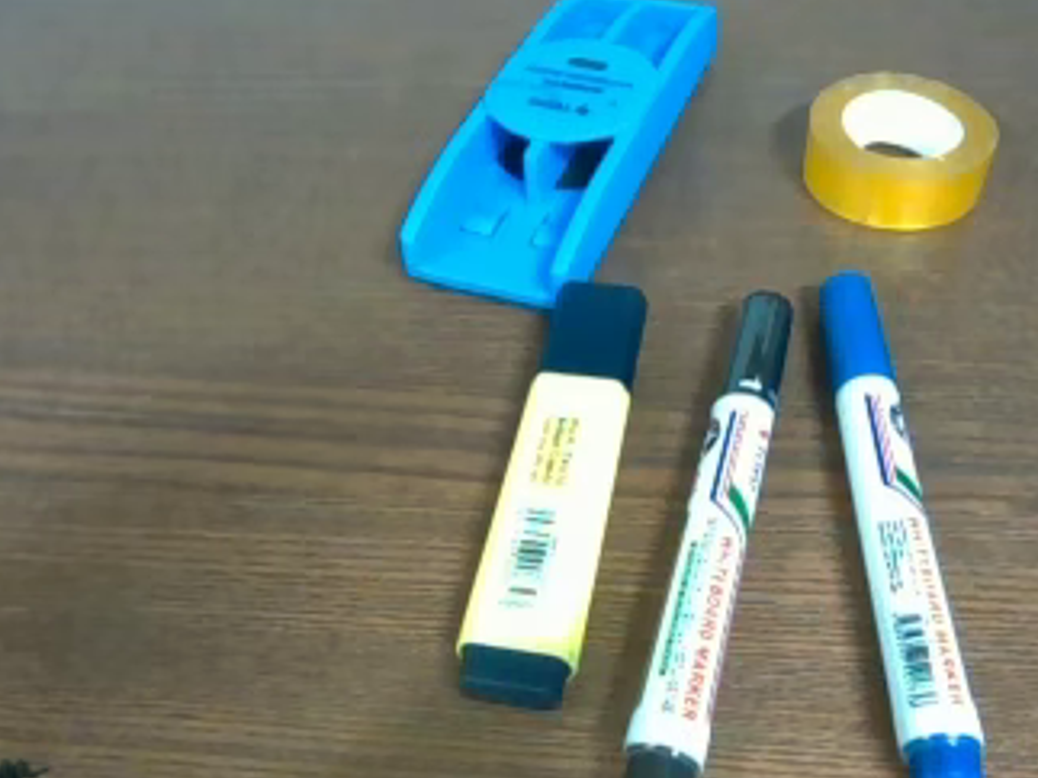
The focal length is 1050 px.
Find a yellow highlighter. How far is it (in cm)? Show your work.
Position in the image: (557, 493)
Opposite edges: (502, 483), (609, 504)
Size in pixels = √((609 - 502)² + (504 - 483)²) = 109 px
Actual size ≈ 2.5 cm
Distance = focal length × actual size / size in pixels = 1050 × 2.5 / 109 = 24.1 cm
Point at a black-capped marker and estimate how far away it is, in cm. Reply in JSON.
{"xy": [705, 548], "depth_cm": 23.0}
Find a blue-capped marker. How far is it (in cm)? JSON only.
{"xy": [894, 535], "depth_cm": 22.9}
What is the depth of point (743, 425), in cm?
25.2
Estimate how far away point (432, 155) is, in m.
0.352
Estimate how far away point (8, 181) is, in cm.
35.6
